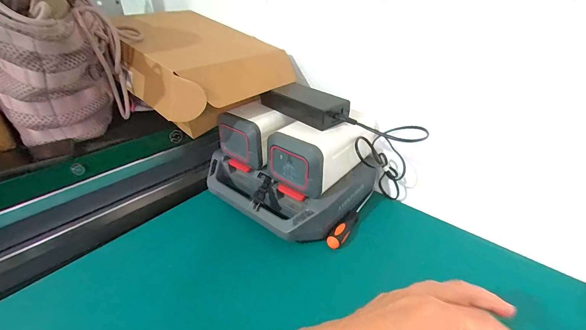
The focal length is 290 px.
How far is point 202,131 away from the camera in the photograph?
558 millimetres

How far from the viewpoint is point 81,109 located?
516 millimetres

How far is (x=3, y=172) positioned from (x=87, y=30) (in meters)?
0.251

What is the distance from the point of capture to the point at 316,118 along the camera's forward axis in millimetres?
545

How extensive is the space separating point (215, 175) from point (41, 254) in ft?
1.059

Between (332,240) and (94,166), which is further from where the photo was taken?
(94,166)

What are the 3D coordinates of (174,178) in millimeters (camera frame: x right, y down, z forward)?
(-270, 32, 661)

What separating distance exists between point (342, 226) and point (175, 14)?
2.464 ft

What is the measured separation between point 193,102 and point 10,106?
0.277 metres

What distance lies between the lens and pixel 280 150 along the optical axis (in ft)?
1.552

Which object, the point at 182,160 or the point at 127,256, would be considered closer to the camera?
the point at 127,256

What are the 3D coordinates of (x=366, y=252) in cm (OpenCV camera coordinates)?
(14.7, 17.5, 58.1)

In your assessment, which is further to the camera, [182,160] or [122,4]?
[122,4]

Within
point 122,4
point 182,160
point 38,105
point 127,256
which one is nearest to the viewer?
point 38,105

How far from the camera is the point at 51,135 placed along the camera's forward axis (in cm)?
50.4

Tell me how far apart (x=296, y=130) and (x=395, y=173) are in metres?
0.210

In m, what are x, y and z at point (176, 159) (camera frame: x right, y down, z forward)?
(-0.259, -0.012, 0.641)

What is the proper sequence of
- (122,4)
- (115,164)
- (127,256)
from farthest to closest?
(122,4), (115,164), (127,256)

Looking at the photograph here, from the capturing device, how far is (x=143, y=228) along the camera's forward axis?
0.543m

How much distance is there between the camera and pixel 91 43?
0.484 meters

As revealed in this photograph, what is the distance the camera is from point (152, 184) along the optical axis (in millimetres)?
630

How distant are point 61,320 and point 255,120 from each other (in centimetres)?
44.4

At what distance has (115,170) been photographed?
0.552 metres
